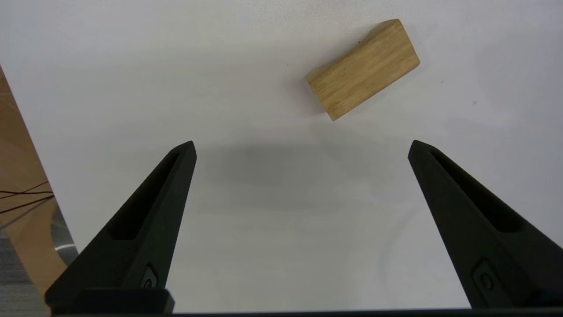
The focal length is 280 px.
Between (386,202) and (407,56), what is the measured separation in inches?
4.68

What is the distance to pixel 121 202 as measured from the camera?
240mm

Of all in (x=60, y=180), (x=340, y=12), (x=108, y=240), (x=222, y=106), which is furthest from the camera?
(x=60, y=180)

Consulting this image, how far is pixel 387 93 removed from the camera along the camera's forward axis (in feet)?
0.657

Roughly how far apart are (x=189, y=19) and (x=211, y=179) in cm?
11.7

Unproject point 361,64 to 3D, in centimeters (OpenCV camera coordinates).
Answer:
(4.4, -5.7, 16.4)

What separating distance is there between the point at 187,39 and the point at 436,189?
6.93 inches

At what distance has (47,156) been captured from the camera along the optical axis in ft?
0.735

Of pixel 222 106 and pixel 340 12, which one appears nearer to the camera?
pixel 340 12

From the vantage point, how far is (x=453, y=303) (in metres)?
0.273

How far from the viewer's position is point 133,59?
196mm

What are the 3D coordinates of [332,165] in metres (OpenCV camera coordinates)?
(0.037, 0.003, 0.222)

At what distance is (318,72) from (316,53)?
0.024 meters

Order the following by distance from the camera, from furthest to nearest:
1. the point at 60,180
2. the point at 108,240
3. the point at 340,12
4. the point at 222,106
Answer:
the point at 60,180 → the point at 222,106 → the point at 340,12 → the point at 108,240

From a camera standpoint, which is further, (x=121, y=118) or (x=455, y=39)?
(x=121, y=118)

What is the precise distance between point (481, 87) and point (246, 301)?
271 millimetres

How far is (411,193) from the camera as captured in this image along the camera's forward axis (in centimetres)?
22.9

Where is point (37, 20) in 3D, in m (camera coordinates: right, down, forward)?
(-0.166, -0.094, 0.188)

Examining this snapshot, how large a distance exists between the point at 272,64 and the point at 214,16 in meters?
0.048

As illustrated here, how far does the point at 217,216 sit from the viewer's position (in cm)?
24.2

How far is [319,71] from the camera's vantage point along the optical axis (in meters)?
0.172

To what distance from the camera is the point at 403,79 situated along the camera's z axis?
196mm

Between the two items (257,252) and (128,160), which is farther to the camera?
(257,252)
